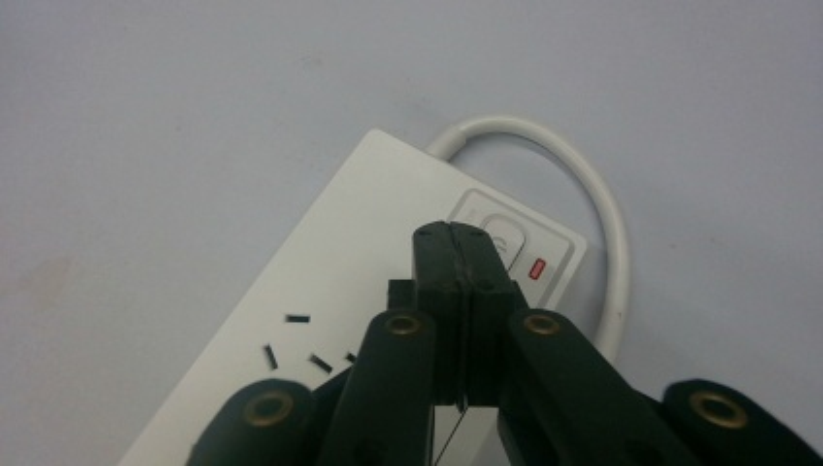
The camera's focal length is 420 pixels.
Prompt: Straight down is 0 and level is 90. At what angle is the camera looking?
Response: 20 degrees

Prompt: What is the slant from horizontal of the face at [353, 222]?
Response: 2 degrees

